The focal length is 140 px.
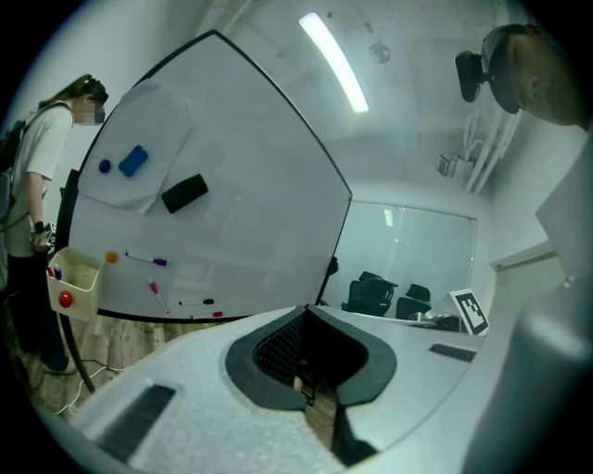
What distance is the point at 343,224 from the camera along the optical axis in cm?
104.8

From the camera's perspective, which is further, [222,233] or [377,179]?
[377,179]

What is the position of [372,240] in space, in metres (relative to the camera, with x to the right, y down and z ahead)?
(1.233, 0.055, 2.206)

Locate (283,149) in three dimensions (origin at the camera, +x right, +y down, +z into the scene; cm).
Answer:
(-6.1, -34.2, 49.2)

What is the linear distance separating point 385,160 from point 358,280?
222.2 centimetres

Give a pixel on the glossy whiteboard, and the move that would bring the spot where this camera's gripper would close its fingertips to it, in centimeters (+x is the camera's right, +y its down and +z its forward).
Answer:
(258, 184), offset (-14.8, -23.4, 34.5)

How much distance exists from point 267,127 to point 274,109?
0.287 ft

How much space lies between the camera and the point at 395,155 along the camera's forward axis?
2.016 metres

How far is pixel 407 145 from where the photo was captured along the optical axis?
69.66 inches

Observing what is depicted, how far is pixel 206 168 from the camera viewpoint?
0.318 meters

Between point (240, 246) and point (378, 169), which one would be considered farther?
point (378, 169)

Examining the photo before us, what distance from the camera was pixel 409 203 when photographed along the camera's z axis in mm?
1975

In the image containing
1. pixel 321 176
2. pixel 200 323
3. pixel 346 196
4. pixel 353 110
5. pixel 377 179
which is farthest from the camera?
pixel 377 179

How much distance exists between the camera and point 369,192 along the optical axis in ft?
8.187

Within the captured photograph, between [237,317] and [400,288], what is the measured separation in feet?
7.051

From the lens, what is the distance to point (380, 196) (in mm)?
2337

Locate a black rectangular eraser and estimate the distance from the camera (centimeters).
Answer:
(184,193), 27.1 centimeters

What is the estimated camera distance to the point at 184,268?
1.073 ft

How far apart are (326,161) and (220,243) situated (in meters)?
0.669

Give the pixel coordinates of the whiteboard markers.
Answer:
(147, 259)
